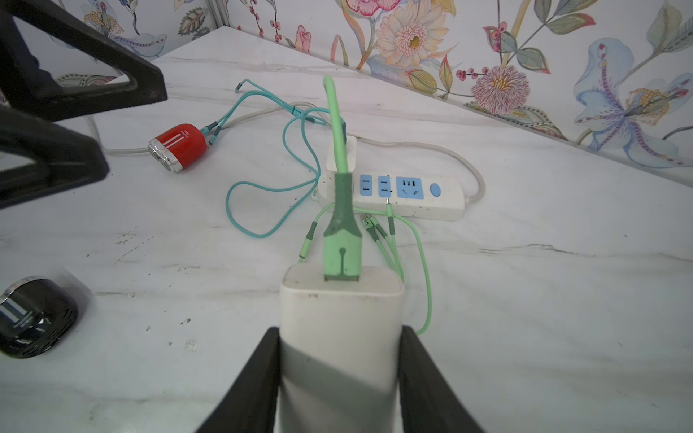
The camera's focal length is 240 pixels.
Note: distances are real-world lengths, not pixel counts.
point-to-point distance the point at [486, 339]–the point at [106, 398] = 14.4 inches
point-to-point distance the point at [341, 246]–the point at [608, 349] = 13.5 inches
point-to-point distance the point at [475, 403]–the point at [398, 165] = 11.0 inches
camera range to the point at [295, 414] = 3.1 inches
depth of the point at [475, 403] = 8.7 inches
distance from camera to the point at [106, 398] = 8.6 inches
range to the point at [341, 246] = 3.2 inches
